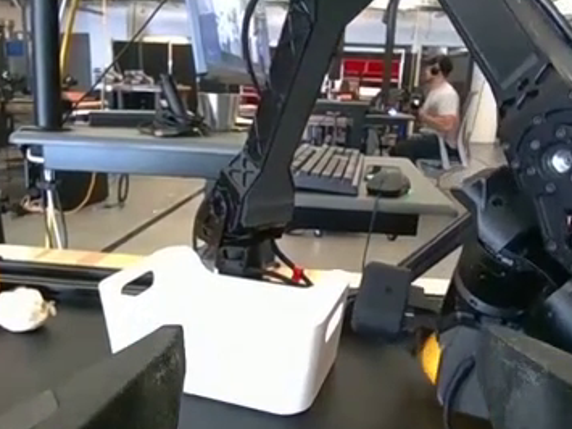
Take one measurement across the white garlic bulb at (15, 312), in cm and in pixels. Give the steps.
Actual size: about 4.2 cm
Edge pixels: (15, 289), (15, 331)
Size in pixels = 331 - 289 = 42 px
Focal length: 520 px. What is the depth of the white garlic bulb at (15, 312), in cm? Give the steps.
Depth = focal length * actual size / size in pixels = 520 * 4.2 / 42 = 52.0 cm
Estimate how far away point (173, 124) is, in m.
0.971
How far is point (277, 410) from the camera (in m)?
0.407
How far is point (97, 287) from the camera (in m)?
0.592
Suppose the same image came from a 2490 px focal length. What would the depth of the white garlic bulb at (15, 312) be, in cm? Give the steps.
Depth = focal length * actual size / size in pixels = 2490 * 4.2 / 42 = 249.0 cm
